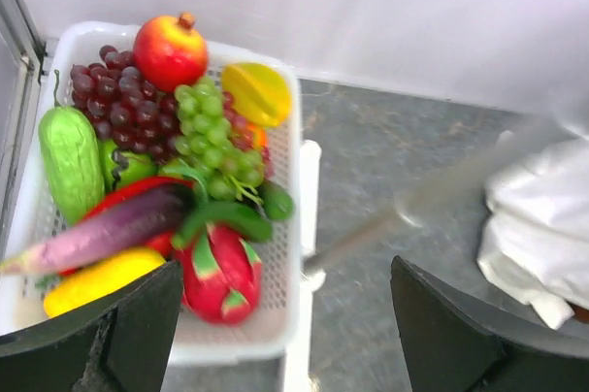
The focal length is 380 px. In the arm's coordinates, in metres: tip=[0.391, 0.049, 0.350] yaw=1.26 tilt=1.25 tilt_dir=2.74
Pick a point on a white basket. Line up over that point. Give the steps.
White basket: pixel (201, 343)
Spot straight below the gripper: (219, 328)
Gap right in the picture: about -0.019 m
Gap up in the picture: about -0.017 m
Picture right, in the arm's axes = (cos(yaw), sin(yaw)) = (cos(1.26), sin(1.26)) = (0.306, 0.952)
Picture up, in the arm's axes = (-sin(yaw), cos(yaw)) = (-0.952, 0.306)
Move = gap right * picture right + gap up * picture up = -0.019 * (0.306, 0.952) + (-0.017) * (-0.952, 0.306) = (0.010, -0.023) m
Goal = tip + move = (0.391, 0.049) + (0.010, -0.023) = (0.401, 0.026) m
Distance to move = sqrt(0.010^2 + (-0.023)^2) = 0.025 m
Lined up already (within 0.02 m)? 0.025 >= 0.02, so no
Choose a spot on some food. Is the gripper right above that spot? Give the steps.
Food: pixel (171, 54)
Spot straight below the gripper: (219, 328)
Gap right in the picture: about -0.073 m
Gap up in the picture: about 0.248 m
Picture right, in the arm's axes = (cos(yaw), sin(yaw)) = (cos(1.26), sin(1.26)) = (0.306, 0.952)
Picture up, in the arm's axes = (-sin(yaw), cos(yaw)) = (-0.952, 0.306)
Move = gap right * picture right + gap up * picture up = -0.073 * (0.306, 0.952) + 0.248 * (-0.952, 0.306) = (-0.258, 0.006) m
Goal = tip + move = (0.391, 0.049) + (-0.258, 0.006) = (0.133, 0.055) m
Distance to move = sqrt((-0.258)^2 + 0.006^2) = 0.258 m
Lined up (within 0.02 m)? 0.258 >= 0.02, so no
